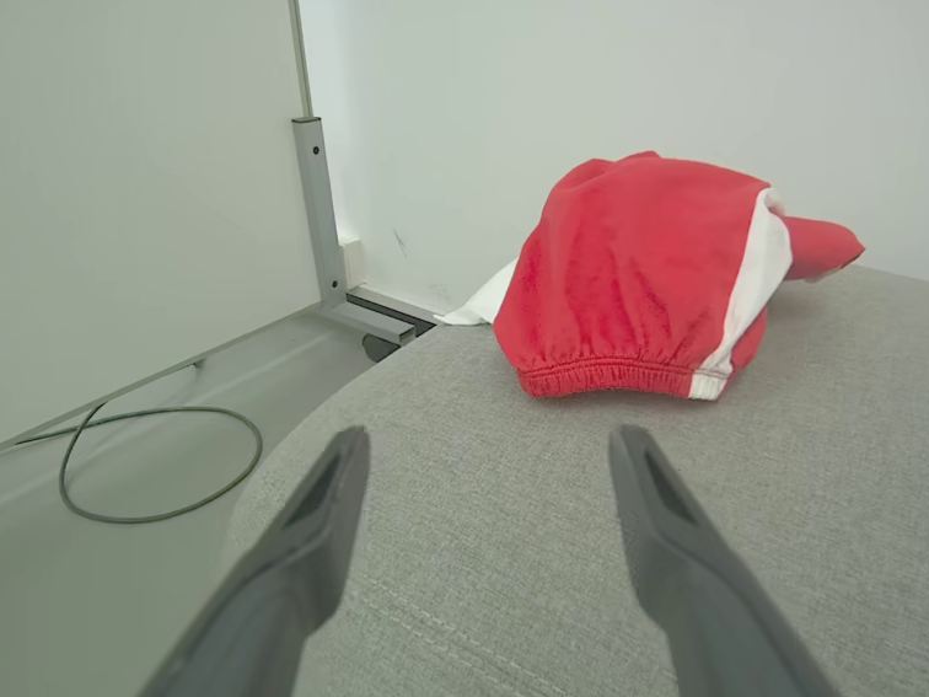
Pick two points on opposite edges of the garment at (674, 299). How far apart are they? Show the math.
Real size ≈ 14.9 cm
Edge pixels: (549, 193), (748, 362)
Apparent size = √((748 - 549)² + (362 - 193)²) = 261 px
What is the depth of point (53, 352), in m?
0.685
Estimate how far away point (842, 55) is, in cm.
57.6
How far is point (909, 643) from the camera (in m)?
0.212
